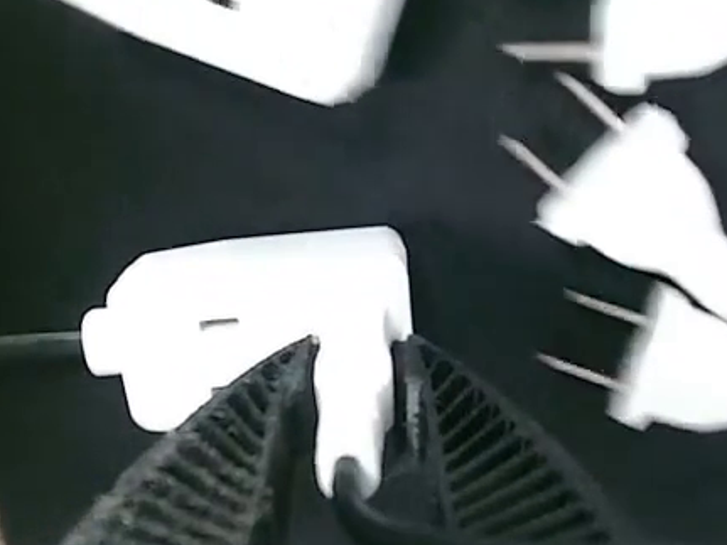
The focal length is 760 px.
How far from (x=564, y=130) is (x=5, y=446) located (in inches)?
5.03

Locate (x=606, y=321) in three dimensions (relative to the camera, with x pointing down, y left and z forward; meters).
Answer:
(0.009, -0.043, 0.134)

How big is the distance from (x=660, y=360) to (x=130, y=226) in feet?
0.317

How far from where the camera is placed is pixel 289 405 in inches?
4.47

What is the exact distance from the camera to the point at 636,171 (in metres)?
0.121

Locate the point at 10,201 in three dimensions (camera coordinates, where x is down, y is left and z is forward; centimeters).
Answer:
(-1.3, 6.3, 14.1)

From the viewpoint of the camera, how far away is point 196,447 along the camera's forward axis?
103 mm

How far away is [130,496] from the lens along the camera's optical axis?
0.311ft

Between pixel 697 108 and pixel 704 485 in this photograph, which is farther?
pixel 704 485

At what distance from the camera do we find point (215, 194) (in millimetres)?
135

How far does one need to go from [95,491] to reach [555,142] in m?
0.117

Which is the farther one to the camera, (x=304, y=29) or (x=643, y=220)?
(x=643, y=220)

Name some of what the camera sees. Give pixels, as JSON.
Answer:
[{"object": "white socket", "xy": [238, 311]}]

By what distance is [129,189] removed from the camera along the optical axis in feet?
0.450

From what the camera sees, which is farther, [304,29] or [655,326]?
[655,326]

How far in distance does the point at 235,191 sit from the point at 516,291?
0.172ft

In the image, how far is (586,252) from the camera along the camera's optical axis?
13.0cm

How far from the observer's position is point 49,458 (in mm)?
163
